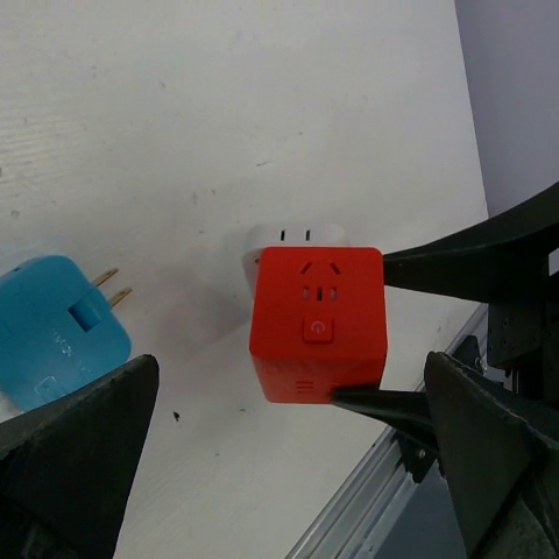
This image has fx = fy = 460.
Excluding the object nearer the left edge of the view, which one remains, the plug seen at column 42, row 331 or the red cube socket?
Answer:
The red cube socket.
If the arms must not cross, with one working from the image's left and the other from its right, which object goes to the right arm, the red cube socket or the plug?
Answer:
The red cube socket.
